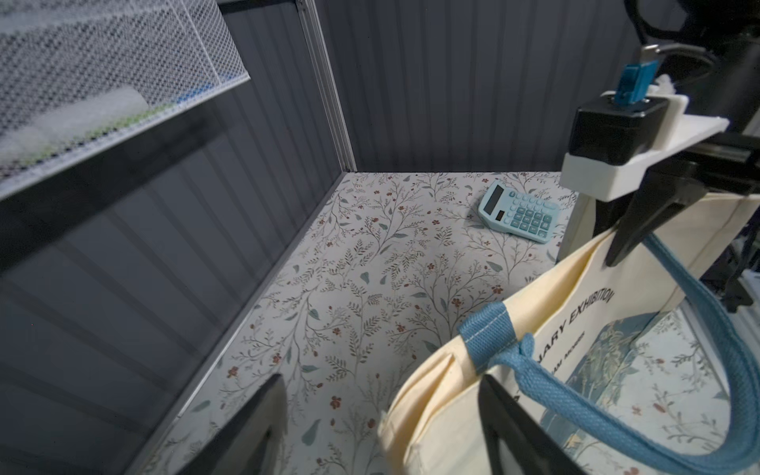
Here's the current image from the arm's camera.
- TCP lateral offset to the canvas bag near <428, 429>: Right: 2.4 cm.
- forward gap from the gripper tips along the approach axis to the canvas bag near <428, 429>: 1.4 cm.
